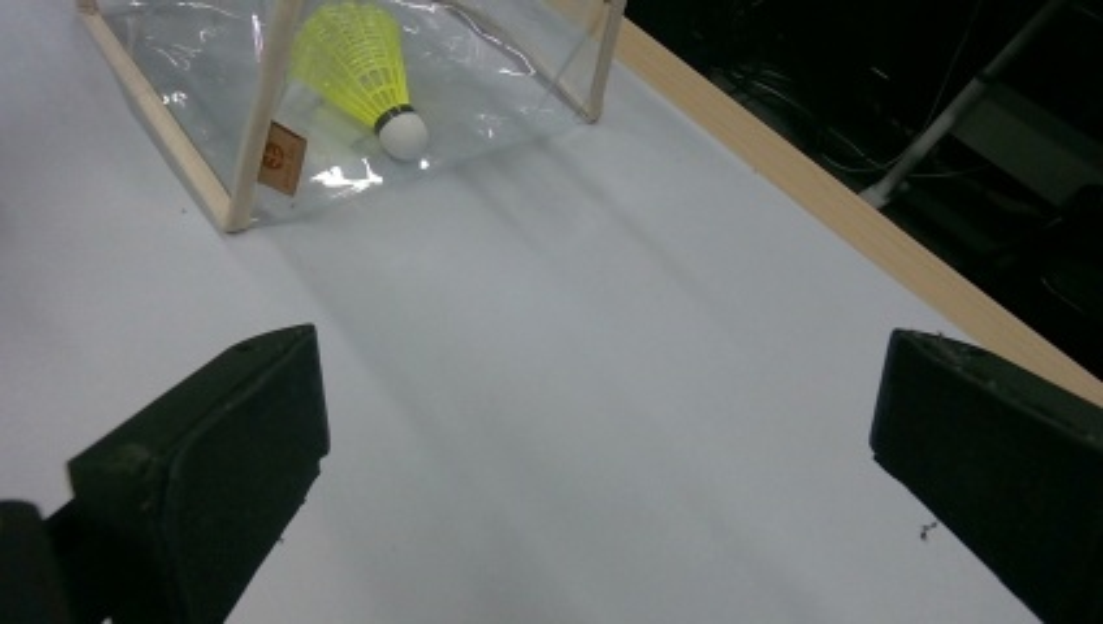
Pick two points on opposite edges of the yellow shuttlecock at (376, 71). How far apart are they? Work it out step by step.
Actual size ~ 4.9 cm
Endpoints: (344, 110), (399, 44)
Apparent size = sqrt((399 - 344)**2 + (110 - 44)**2) = 86 px
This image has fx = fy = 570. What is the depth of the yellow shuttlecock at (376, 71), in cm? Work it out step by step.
Depth = focal length * actual size / apparent size = 570 * 4.9 / 86 = 32.5 cm
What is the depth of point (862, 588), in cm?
24.0
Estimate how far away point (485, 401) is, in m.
0.253
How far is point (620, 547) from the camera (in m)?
0.228
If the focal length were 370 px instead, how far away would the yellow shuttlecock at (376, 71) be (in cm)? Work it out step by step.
Depth = focal length * actual size / apparent size = 370 * 4.9 / 86 = 21.1 cm
